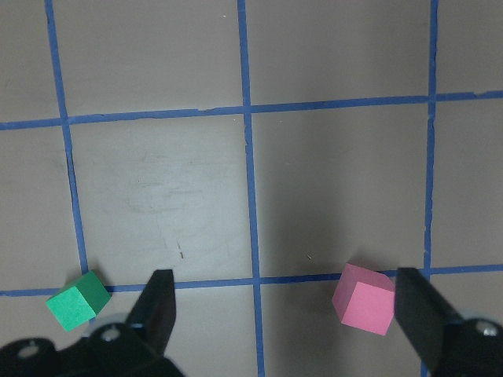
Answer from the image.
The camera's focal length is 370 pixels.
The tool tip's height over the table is 13.1 inches.
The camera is 19.0 inches above the table.
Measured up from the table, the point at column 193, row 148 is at 0.0 inches.
